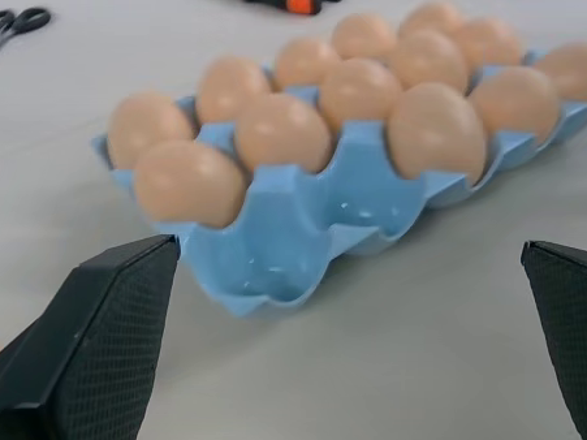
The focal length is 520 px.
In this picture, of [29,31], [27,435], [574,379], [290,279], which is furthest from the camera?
[29,31]

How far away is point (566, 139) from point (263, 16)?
11.46 inches

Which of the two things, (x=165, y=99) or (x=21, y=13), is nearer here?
(x=165, y=99)

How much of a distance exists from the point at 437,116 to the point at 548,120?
2.07 inches

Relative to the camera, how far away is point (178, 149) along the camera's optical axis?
0.201 metres

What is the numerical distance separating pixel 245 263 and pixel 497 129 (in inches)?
4.84

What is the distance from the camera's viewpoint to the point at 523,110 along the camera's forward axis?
21.4cm

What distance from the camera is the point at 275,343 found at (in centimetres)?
18.5

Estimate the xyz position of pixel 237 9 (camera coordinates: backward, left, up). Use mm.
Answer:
(-477, 51, 195)

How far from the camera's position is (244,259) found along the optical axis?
19.5 cm

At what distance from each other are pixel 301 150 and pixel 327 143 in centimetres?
1.4

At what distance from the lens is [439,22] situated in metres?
0.290

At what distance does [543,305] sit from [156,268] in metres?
0.071

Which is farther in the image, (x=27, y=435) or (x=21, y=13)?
(x=21, y=13)

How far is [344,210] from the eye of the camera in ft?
0.704

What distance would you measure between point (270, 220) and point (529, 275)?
0.111 meters

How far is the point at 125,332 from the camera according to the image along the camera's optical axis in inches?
2.97

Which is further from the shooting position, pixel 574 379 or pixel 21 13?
pixel 21 13

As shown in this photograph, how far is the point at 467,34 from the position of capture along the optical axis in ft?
0.893

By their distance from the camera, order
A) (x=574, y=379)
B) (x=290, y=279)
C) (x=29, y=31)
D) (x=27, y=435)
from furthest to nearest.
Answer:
(x=29, y=31)
(x=290, y=279)
(x=574, y=379)
(x=27, y=435)

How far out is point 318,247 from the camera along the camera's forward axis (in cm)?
19.0

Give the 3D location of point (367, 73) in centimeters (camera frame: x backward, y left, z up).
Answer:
(-22.9, -3.3, 6.6)

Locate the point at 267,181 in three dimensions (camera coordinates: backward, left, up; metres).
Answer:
(-0.198, 0.010, 0.015)
